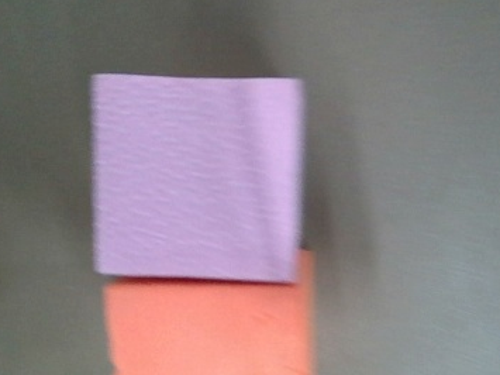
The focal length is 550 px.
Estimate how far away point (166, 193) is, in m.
0.16
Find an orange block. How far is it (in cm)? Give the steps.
Pixel: (213, 357)
Edge pixels: (114, 363), (312, 360)
Size in the image = √((312 − 114)² + (363 − 360)²) = 198 px
Physical size ≈ 6.3 cm
Distance from the camera = focal length × physical size ÷ size in the image = 550 × 6.3 ÷ 198 = 17.5 cm
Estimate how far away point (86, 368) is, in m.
0.23
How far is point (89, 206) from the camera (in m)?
0.22
